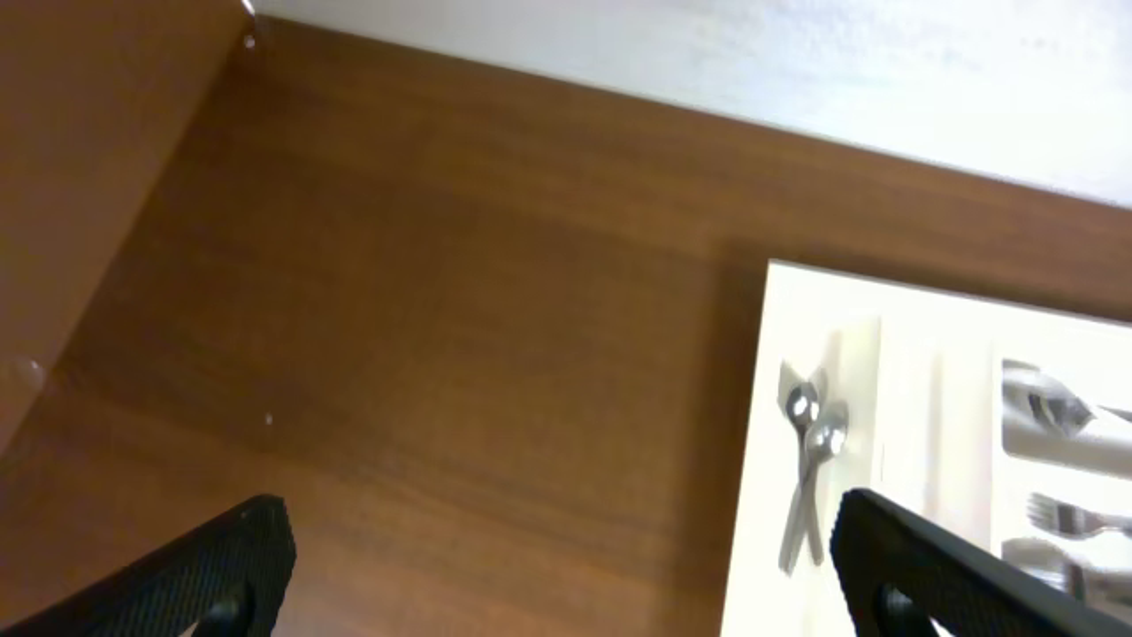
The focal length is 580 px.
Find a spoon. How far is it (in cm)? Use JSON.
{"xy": [826, 432], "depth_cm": 45.5}
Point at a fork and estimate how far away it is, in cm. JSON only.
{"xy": [1058, 519], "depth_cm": 43.2}
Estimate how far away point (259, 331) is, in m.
0.514
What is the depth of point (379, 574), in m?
0.450
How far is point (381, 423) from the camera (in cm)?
48.5
